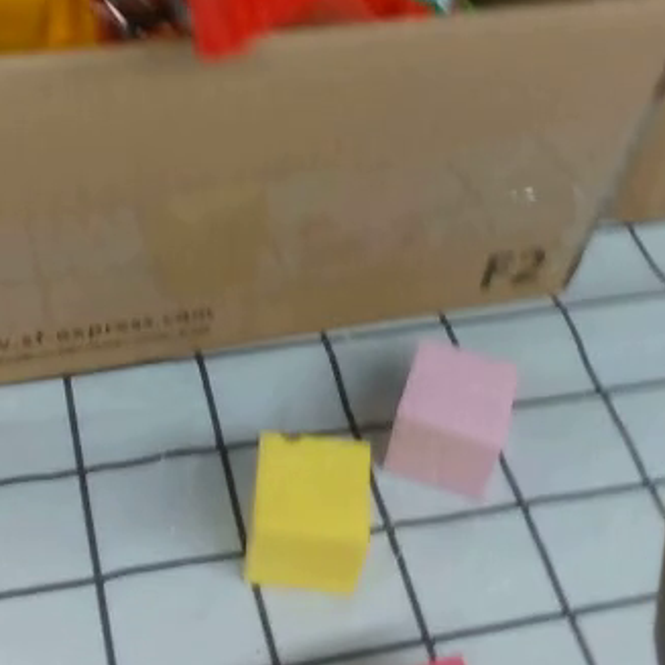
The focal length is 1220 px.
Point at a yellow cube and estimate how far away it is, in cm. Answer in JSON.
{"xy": [310, 539], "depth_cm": 38.7}
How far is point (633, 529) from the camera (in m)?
0.441
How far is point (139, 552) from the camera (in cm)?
41.4
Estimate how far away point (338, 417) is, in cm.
46.0
